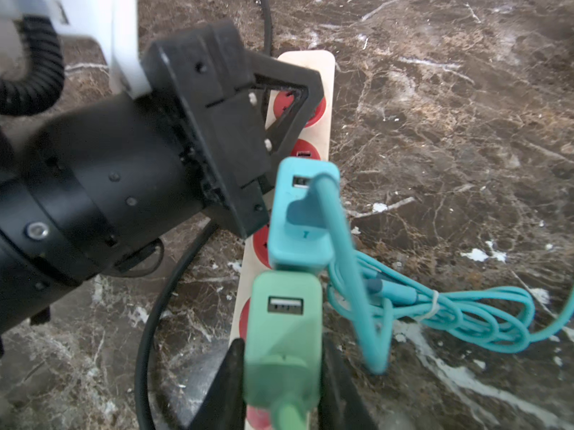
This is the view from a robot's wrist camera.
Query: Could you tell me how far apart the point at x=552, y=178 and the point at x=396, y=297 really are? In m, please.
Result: 0.137 m
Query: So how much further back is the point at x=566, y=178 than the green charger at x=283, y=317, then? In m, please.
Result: 0.080 m
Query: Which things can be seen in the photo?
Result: Robot arm, power strip, two chargers, cables
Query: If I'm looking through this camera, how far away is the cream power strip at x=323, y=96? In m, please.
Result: 0.153 m
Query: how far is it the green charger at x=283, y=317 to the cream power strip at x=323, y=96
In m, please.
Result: 0.128 m
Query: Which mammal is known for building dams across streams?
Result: The beaver
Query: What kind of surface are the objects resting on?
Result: They are on a dark brown, marble-patterned surface with pale veins.
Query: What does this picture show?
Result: A black robot arm is beside a power strip that has a light green and a light blue charger on it, with a coiled teal cable nearby.
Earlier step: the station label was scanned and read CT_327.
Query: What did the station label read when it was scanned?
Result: The station label read CT_327.
